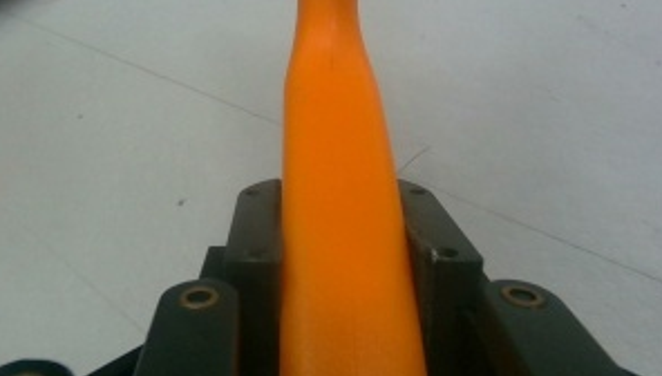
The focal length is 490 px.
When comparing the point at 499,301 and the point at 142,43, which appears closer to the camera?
the point at 499,301

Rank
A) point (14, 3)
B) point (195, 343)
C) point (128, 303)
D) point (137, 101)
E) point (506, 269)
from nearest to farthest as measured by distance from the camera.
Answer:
point (195, 343)
point (506, 269)
point (128, 303)
point (137, 101)
point (14, 3)

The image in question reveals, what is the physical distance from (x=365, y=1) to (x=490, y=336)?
0.604 feet

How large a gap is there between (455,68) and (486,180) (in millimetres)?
51

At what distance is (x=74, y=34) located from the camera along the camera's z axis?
265 mm

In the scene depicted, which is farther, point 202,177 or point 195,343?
point 202,177

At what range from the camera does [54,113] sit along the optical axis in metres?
0.233

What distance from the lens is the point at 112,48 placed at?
24.9 centimetres

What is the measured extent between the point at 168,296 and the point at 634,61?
0.172 meters

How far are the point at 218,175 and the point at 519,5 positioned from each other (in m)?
0.136

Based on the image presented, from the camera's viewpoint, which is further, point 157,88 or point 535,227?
point 157,88

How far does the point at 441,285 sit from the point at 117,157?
17.3 cm

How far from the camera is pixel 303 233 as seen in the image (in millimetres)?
86

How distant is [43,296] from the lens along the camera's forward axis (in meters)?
0.177

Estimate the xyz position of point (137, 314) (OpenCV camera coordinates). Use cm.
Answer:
(-6.8, 4.4, 16.4)

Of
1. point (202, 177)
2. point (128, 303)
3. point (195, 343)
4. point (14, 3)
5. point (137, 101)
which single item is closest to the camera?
point (195, 343)

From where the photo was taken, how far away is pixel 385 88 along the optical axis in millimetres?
191

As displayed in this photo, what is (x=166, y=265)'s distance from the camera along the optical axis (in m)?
0.172

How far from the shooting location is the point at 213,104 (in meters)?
0.209

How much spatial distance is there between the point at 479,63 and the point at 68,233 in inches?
6.91

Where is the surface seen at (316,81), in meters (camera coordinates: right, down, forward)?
(-0.004, -0.025, 0.114)

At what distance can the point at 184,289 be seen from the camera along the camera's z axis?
7.1 cm

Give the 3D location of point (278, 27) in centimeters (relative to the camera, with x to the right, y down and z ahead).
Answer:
(-2.5, -7.4, 22.5)
